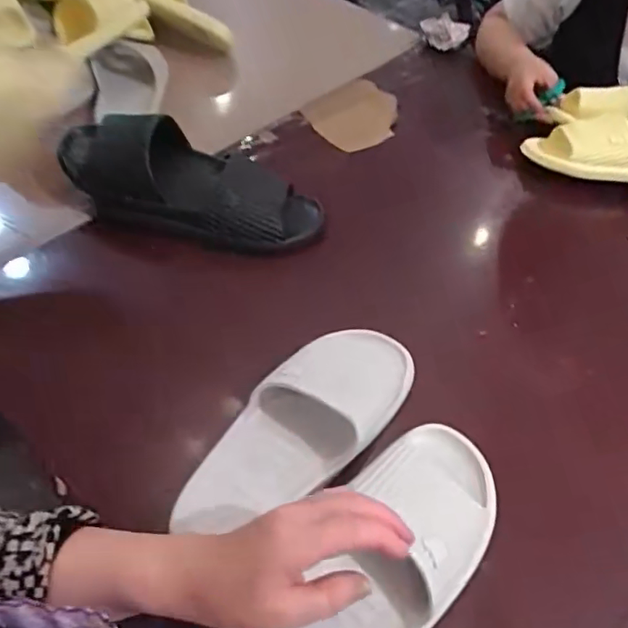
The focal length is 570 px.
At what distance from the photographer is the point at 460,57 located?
106.2cm

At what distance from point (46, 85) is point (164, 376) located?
0.359 meters

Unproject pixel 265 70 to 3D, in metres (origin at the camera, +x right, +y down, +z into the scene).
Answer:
(-0.134, -0.668, 1.568)

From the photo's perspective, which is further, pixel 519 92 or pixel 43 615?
pixel 519 92

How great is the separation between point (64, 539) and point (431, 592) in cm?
26.0

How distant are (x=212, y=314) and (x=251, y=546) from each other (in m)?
0.429

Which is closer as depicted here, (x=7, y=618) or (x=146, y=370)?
(x=7, y=618)

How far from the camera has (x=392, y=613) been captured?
1.416 ft

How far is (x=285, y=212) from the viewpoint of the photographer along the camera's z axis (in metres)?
0.698

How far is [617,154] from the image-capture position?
786 mm

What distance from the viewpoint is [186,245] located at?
0.710 m

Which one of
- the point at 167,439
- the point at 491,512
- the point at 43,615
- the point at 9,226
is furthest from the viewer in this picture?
the point at 167,439

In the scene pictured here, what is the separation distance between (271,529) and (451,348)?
409 mm

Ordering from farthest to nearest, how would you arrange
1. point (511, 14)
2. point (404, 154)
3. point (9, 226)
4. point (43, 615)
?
1. point (511, 14)
2. point (404, 154)
3. point (9, 226)
4. point (43, 615)

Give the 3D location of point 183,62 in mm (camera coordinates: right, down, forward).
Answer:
(-214, -415, 941)

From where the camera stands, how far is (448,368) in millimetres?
683

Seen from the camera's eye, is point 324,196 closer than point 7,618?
No

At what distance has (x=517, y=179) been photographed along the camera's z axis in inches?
33.45

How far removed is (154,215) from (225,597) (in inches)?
18.76

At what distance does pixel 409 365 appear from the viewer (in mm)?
573

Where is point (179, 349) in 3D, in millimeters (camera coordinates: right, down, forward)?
(-171, 45, 724)

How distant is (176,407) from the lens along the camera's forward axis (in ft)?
2.478

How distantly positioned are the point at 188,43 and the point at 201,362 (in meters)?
0.602
